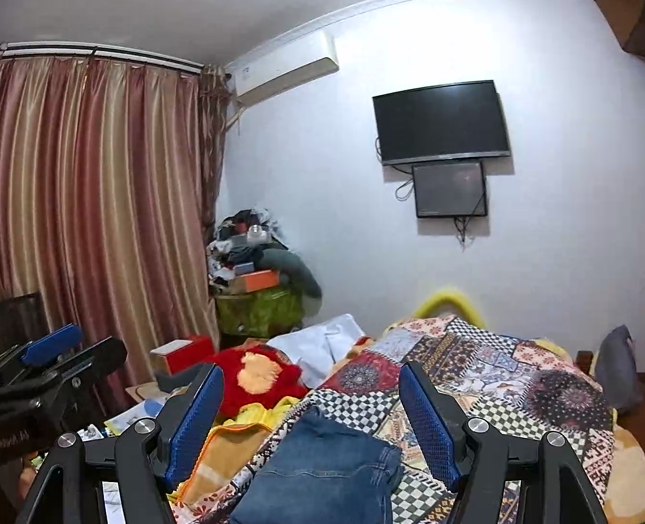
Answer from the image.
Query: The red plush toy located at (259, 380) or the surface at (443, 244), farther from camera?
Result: surface at (443, 244)
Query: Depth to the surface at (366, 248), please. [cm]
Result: 183.4
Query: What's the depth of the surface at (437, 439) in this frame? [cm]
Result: 7.1
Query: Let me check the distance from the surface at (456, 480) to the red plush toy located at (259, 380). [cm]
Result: 79.1
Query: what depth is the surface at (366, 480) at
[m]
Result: 0.332
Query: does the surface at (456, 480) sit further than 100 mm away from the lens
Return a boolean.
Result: false
